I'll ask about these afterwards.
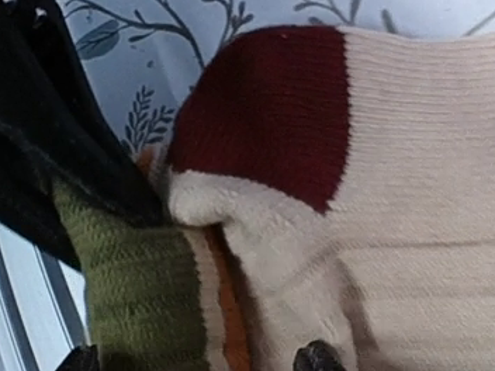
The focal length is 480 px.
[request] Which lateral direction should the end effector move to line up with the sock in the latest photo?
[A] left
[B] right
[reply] B
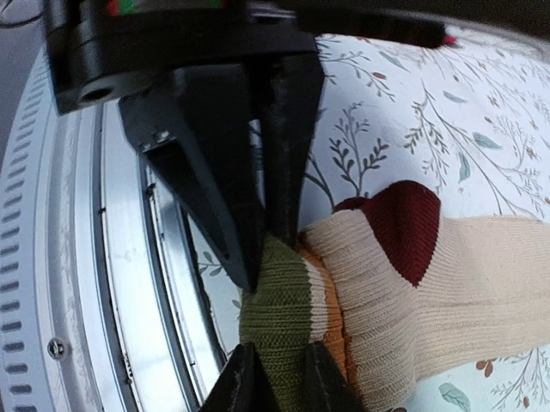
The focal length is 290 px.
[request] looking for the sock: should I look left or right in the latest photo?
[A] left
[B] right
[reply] B
